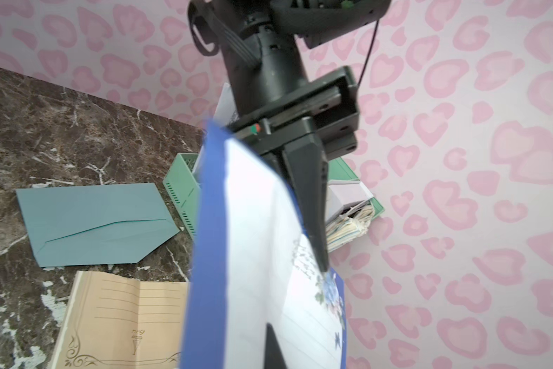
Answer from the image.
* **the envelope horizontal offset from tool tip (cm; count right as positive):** -27
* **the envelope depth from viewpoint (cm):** 39
